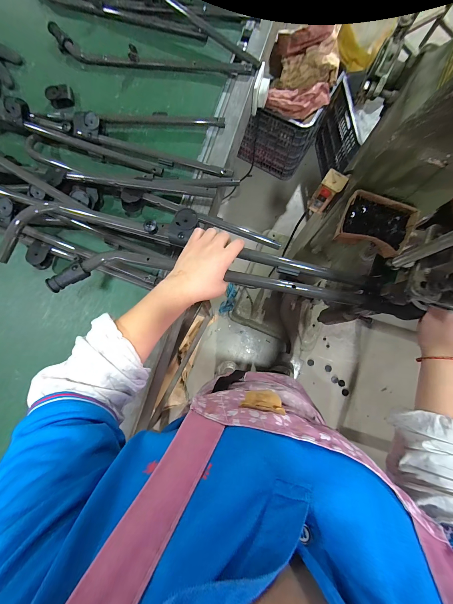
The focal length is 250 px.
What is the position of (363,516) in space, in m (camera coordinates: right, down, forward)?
(0.102, 0.160, 0.187)

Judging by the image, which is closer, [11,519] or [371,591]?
[371,591]

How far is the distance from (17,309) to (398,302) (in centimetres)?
71.9

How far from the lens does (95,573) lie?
0.144 meters

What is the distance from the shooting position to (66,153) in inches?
25.09

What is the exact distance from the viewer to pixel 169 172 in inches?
23.84

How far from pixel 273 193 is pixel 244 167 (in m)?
0.222

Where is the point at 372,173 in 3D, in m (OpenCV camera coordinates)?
(0.278, -0.243, 0.476)

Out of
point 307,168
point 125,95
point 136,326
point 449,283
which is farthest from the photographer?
point 307,168

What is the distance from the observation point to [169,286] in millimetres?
348

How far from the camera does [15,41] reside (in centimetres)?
67.8

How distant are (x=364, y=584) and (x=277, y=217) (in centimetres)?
155.3

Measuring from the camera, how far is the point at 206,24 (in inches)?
26.68

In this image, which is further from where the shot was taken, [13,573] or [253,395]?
[253,395]

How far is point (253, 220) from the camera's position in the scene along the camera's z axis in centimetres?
155.8

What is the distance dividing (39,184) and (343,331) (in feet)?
4.615

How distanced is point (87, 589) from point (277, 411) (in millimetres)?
191

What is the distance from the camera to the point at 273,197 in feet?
4.924

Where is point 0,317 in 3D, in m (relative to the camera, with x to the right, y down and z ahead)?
(-0.497, 0.034, 0.551)

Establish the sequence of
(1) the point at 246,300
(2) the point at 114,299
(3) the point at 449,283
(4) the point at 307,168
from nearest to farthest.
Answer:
1. (3) the point at 449,283
2. (2) the point at 114,299
3. (1) the point at 246,300
4. (4) the point at 307,168

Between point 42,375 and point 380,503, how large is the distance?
349 millimetres

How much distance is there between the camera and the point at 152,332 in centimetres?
33.8

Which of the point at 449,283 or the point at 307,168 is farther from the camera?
the point at 307,168
